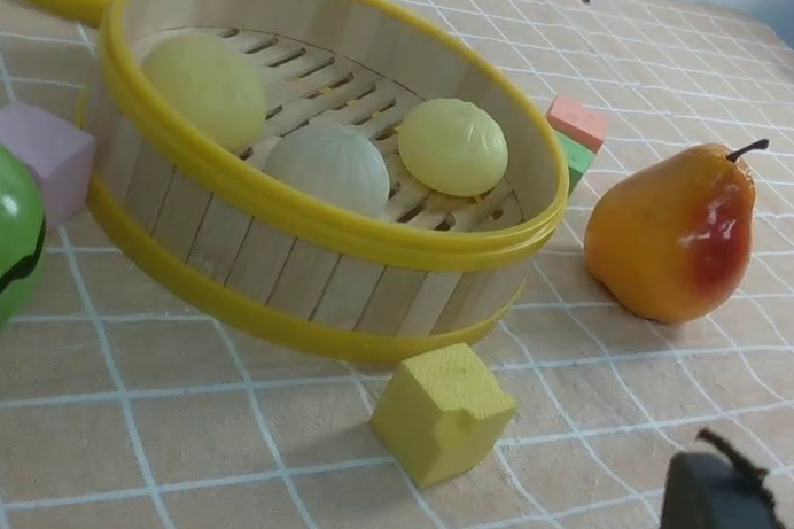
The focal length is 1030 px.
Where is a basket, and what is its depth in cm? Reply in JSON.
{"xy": [359, 288], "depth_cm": 39.8}
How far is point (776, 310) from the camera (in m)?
0.608
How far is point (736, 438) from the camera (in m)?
0.486
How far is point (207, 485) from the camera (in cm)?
34.1
